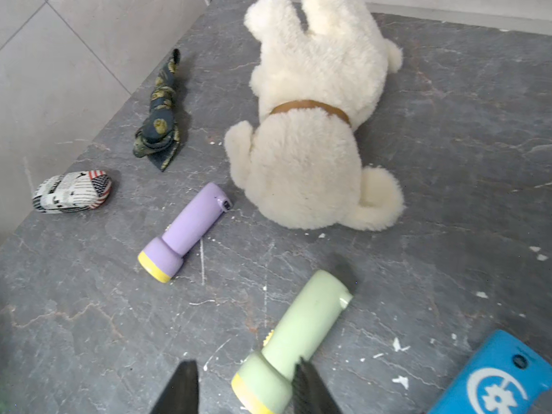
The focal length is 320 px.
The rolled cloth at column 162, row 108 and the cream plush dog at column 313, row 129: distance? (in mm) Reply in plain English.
The real-world distance between the rolled cloth at column 162, row 108 and the cream plush dog at column 313, row 129 is approximately 298 millimetres.
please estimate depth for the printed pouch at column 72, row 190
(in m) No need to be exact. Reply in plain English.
The range from the camera to the printed pouch at column 72, row 190 is 0.50 metres.
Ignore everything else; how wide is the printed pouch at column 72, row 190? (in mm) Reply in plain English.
To grasp the printed pouch at column 72, row 190, the gripper must open about 62 millimetres.
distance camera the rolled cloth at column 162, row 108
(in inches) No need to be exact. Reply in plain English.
The estimated depth of the rolled cloth at column 162, row 108 from the camera is 20 inches.
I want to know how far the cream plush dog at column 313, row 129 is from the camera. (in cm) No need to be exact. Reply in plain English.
The distance from the camera to the cream plush dog at column 313, row 129 is 28 centimetres.
